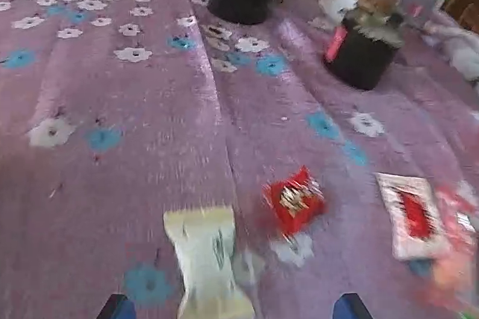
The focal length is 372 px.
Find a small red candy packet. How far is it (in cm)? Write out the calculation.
Pixel: (294, 203)
Edges: (285, 179), (307, 224)
Span in pixels = sqrt((307 - 285)**2 + (224 - 179)**2) = 50 px
Real span ~ 2.8 cm
Distance from the camera = focal length * real span / span in pixels = 372 * 2.8 / 50 = 20.8 cm
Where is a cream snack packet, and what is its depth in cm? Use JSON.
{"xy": [208, 271], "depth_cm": 16.5}
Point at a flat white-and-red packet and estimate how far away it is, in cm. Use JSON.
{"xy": [413, 216], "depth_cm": 22.2}
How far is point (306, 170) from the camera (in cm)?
21.3
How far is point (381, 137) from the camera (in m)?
0.271
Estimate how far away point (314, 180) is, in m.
0.227
